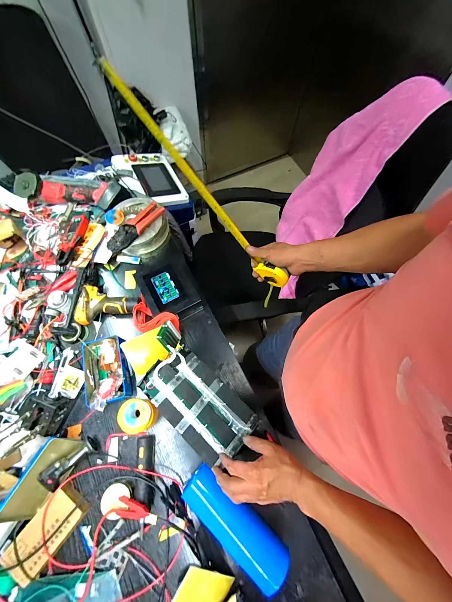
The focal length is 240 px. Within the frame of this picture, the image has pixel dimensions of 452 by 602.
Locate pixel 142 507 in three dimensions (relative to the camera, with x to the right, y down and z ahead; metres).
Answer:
(-0.182, 0.452, 0.519)

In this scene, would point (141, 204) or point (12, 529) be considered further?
point (141, 204)

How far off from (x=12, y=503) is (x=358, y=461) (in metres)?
0.711

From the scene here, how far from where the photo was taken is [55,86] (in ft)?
3.978

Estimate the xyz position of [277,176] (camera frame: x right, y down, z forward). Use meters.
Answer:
(0.432, -1.039, 1.974)

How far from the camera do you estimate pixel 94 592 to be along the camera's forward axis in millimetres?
502

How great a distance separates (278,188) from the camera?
6.759 feet

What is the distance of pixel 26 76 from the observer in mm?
1157

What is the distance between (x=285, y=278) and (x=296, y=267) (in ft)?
0.139

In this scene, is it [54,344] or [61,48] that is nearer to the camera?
[54,344]

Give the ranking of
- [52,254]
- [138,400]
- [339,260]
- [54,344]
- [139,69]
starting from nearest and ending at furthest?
1. [339,260]
2. [138,400]
3. [54,344]
4. [52,254]
5. [139,69]

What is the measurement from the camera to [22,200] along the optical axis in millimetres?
898

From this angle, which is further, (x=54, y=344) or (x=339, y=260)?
(x=54, y=344)

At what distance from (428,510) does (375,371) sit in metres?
0.109

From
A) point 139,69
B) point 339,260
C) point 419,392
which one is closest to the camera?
point 419,392

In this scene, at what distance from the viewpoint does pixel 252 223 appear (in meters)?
2.161

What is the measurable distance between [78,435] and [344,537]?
61.6 cm

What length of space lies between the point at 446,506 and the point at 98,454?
70.0cm

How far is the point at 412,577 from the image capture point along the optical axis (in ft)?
0.971

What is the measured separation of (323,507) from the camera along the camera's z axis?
15.11 inches

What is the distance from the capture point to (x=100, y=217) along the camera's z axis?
85.3cm

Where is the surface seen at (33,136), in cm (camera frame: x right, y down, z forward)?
(-101.2, -86.5, 124.6)

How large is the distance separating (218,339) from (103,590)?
59.7 centimetres
